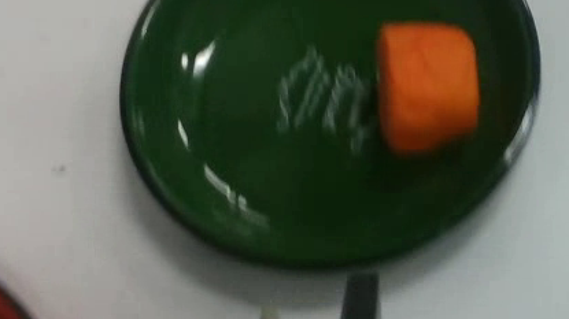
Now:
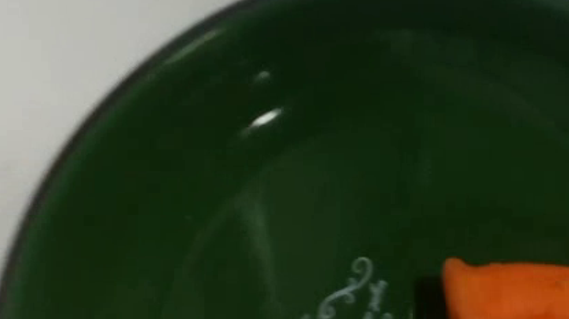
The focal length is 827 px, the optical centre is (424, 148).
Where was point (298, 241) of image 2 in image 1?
[277, 41]
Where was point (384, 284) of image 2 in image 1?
[322, 57]
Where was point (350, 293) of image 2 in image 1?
[305, 63]
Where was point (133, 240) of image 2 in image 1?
[190, 39]
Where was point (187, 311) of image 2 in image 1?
[220, 75]
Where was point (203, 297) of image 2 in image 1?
[228, 69]
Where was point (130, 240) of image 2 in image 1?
[189, 39]
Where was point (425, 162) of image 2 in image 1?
[342, 0]
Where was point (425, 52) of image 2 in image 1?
out of view
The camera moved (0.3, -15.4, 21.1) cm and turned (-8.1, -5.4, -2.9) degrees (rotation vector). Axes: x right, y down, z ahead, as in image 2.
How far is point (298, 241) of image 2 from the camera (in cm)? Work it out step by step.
Match in image 1: (277, 41)
Lens distortion: small
With the camera's turn undone = (277, 41) rotated by (8.1, 5.4, 2.9) degrees = (362, -84)
Parallax in y = -84 - 241 = -325 px
Pixels from centre = -84 - 148 = -232 px
Depth = (focal length × move down - pixels from centre × move ahead) / parallax = (827 × (-15.4) - (-232) × 21.1) / (-325) = (-12735.8 - (-4895.2)) / (-325) = -7840.6 / (-325) = 24.1 cm
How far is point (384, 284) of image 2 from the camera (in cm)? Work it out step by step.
Match in image 1: (322, 57)
Lens distortion: small
With the camera's turn undone = (322, 57) rotated by (8.1, 5.4, 2.9) degrees = (407, -66)
Parallax in y = -66 - 284 = -350 px
Pixels from centre = -66 - 148 = -214 px
Depth = (focal length × move down - pixels from centre × move ahead) / parallax = (827 × (-15.4) - (-214) × 21.1) / (-350) = (-12735.8 - (-4515.4)) / (-350) = -8220.4 / (-350) = 23.5 cm
